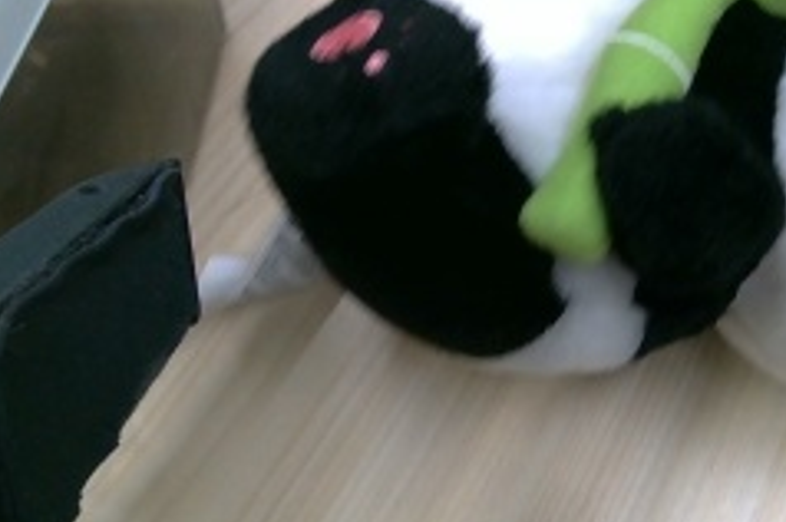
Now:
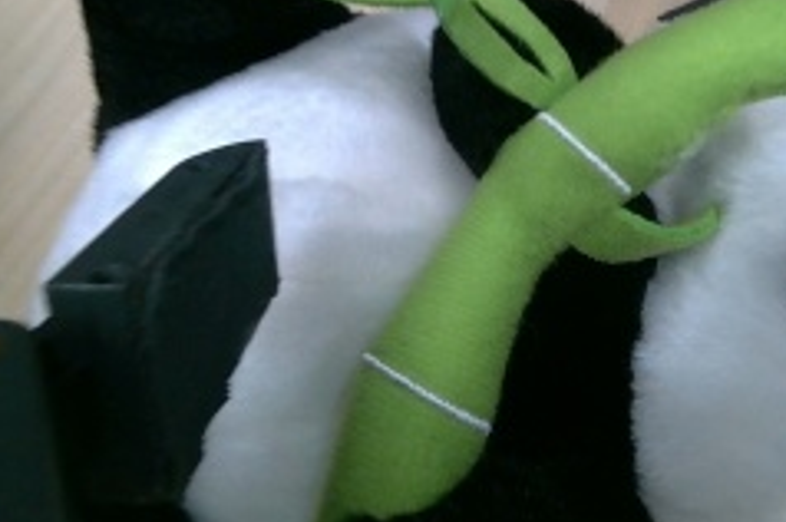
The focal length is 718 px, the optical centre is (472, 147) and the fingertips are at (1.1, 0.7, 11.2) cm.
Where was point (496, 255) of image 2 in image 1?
out of view
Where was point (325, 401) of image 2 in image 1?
[579, 71]
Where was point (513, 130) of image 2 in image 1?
out of view
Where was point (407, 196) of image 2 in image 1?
out of view
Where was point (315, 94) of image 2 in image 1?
out of view
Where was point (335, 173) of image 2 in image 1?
out of view
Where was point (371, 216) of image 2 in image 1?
out of view
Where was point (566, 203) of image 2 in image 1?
out of view
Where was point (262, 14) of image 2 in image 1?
out of view
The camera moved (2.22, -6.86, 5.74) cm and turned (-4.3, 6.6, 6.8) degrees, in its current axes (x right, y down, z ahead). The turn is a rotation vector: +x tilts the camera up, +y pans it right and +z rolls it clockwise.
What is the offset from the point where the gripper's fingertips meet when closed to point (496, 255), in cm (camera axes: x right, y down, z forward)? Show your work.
Same point in image 1: out of view, so can't triangulate
Estimated depth ≈ 10.7 cm
Right of the camera = (x - centre x) * depth / focal length = (496 - 472) * 10.7 / 718 = 0.4 cm
Down from the camera = (y - centre y) * depth / focal length = (255 - 147) * 10.7 / 718 = 1.6 cm
Offset = (right, down, depth) - fingertips = (0.4, 1.6, 10.7) - (1.1, 0.7, 11.2) = (-0.7, 0.9, -0.5) cm
Would closing now pinch that exact spot? yes
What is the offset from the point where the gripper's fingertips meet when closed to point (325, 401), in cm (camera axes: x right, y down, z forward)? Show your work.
Same point in image 1: (579, 71)
Lens distortion: small
Corrected for the turn = (579, 71) rotated by (4.3, -6.6, -6.8) degrees = (483, 10)
Parallax in y = 10 - 401 = -391 px
Pixels from centre = 10 - 147 = -137 px
Depth = (focal length * move down - pixels from centre * move ahead) / parallax = (718 * (-6.86) - (-137) * 5.74) / (-391) = (-4925.48 - (-786.38)) / (-391) = -4139.1 / (-391) = 10.6 cm
Right of the camera = (x - centre x) * depth / focal length = (325 - 472) * 10.6 / 718 = -2.2 cm
Down from the camera = (y - centre y) * depth / focal length = (401 - 147) * 10.6 / 718 = 3.7 cm
Offset = (right, down, depth) - fingertips = (-2.2, 3.7, 10.6) - (1.1, 0.7, 11.2) = (-3.3, 3.0, -0.6) cm
Would closing now pinch that exact spot? no
